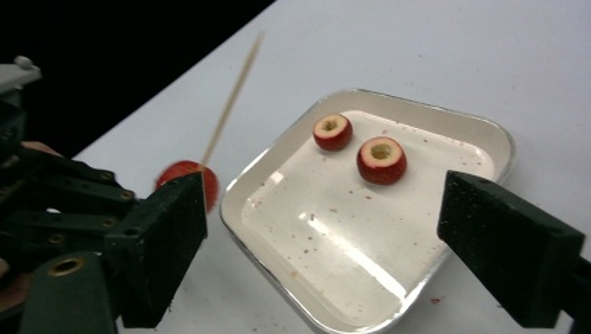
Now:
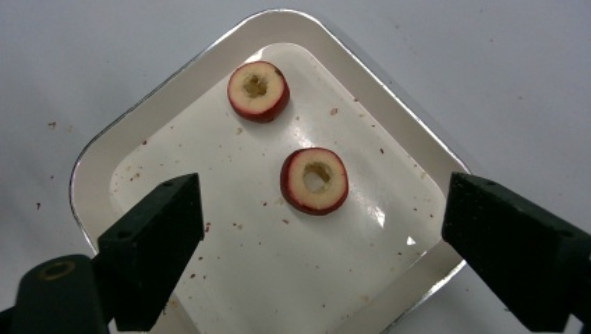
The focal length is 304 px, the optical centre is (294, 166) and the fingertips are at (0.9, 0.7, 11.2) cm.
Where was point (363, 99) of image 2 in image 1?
[401, 119]
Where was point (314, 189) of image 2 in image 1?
[380, 157]
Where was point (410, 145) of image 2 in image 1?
[445, 131]
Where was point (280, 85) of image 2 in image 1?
[345, 120]
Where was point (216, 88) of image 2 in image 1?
[305, 144]
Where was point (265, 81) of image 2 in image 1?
[335, 122]
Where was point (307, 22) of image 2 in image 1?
[355, 94]
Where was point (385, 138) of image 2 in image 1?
[425, 134]
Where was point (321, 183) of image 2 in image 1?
[384, 155]
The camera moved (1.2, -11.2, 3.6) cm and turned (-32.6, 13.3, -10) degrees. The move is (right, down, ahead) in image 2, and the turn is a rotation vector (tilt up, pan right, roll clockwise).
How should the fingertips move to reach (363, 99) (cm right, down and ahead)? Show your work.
Same point in image 1: (401, 119)
Lens distortion: small
With the camera's turn undone = (401, 119) rotated by (32.6, -13.3, 10) degrees = (369, -69)
Parallax in y = -69 - 99 = -168 px
Pixels from centre = -69 - 166 = -235 px
Depth = (focal length * move down - pixels from centre * move ahead) / parallax = (304 * (-11.2) - (-235) * 3.6) / (-168) = (-3404.8 - (-846)) / (-168) = -2558.8 / (-168) = 15.2 cm
Right of the camera = (x - centre x) * depth / focal length = (363 - 294) * 15.2 / 304 = 3.4 cm
Down from the camera = (y - centre y) * depth / focal length = (99 - 166) * 15.2 / 304 = -3.4 cm
From the fingertips = (right, down, depth) - fingertips = (3.4, -3.4, 15.2) - (0.9, 0.7, 11.2) = (2.5, -4.1, 4.0) cm
Between the fingers? no
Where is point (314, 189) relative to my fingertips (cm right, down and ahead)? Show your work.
Same point in image 1: (380, 157)
Lens distortion: small
With the camera's turn undone = (380, 157) rotated by (32.6, -13.3, 10) degrees = (332, -24)
Parallax in y = -24 - 189 = -213 px
Pixels from centre = -24 - 166 = -190 px
Depth = (focal length * move down - pixels from centre * move ahead) / parallax = (304 * (-11.2) - (-190) * 3.6) / (-213) = (-3404.8 - (-684)) / (-213) = -2720.8 / (-213) = 12.8 cm
Right of the camera = (x - centre x) * depth / focal length = (314 - 294) * 12.8 / 304 = 0.8 cm
Down from the camera = (y - centre y) * depth / focal length = (189 - 166) * 12.8 / 304 = 1.0 cm
From the fingertips = (right, down, depth) - fingertips = (0.8, 1.0, 12.8) - (0.9, 0.7, 11.2) = (-0.1, 0.3, 1.6) cm
Between the fingers? maybe
